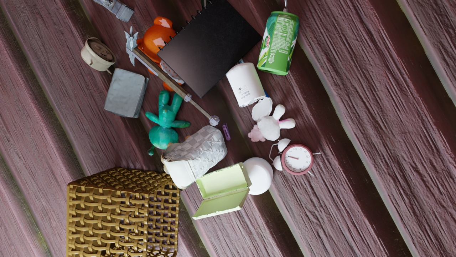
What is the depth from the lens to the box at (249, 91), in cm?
85.4
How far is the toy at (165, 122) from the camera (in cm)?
91.7
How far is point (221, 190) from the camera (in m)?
0.83
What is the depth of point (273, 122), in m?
0.86
